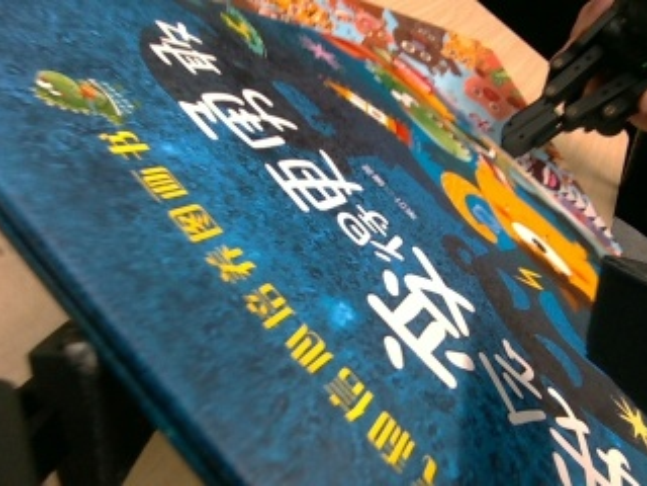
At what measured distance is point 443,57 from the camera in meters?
0.355

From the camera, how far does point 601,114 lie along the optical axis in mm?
272

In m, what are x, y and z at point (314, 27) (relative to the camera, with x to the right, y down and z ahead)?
(-0.006, -0.147, 0.299)

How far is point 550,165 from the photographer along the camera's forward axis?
0.324m

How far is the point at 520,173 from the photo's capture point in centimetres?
28.9

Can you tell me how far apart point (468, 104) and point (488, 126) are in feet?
0.078

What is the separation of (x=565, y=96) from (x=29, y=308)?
1.062 ft

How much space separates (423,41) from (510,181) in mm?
165

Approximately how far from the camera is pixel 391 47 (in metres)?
0.328

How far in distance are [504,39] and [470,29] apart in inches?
2.38

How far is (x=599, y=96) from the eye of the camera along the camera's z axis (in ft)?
0.890

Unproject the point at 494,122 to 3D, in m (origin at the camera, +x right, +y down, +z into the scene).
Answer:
(0.131, -0.092, 0.326)

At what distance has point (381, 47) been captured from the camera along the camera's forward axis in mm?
321

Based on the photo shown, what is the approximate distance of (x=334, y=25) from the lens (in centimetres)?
31.2

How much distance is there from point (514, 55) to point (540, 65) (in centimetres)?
4.4

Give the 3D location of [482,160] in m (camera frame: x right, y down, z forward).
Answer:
(0.095, -0.049, 0.255)

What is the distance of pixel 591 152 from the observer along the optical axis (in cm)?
44.9
